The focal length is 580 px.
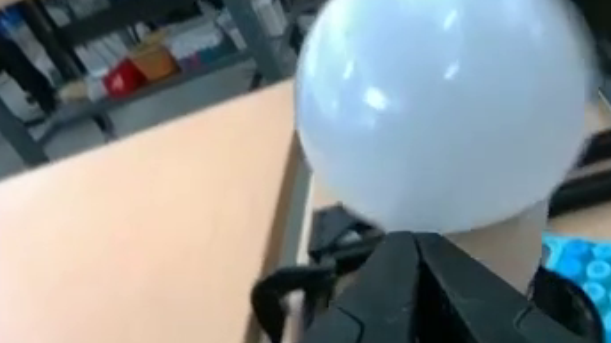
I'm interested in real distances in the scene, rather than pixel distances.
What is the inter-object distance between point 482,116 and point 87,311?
0.596m

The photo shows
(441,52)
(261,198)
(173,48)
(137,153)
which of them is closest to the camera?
(441,52)

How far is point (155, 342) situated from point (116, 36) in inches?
111.12

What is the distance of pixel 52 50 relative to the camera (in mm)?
3028

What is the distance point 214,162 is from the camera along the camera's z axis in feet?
2.630

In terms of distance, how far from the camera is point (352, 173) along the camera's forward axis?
0.428 ft

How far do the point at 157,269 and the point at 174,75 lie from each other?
2023 millimetres

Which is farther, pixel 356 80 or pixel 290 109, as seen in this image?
pixel 290 109

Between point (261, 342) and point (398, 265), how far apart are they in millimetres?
444

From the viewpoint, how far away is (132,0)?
282.8cm

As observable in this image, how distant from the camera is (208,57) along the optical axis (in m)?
2.502

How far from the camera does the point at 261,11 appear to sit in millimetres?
2295

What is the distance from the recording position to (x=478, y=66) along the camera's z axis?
12.2cm

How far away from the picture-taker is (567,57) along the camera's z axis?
12.1cm

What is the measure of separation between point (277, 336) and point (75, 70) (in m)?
2.925

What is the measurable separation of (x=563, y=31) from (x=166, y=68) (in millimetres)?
2572

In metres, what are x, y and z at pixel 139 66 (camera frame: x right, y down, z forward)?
(-0.720, -0.462, 2.591)

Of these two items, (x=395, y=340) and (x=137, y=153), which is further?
(x=137, y=153)

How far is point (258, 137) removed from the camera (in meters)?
0.809

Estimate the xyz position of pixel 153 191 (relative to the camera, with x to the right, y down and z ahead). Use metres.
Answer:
(-0.204, 0.026, 0.807)

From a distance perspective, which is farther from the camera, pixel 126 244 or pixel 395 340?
pixel 126 244

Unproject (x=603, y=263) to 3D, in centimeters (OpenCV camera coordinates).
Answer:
(19.8, 6.2, 36.5)

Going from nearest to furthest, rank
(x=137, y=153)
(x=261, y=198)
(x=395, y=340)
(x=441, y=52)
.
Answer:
(x=395, y=340)
(x=441, y=52)
(x=261, y=198)
(x=137, y=153)
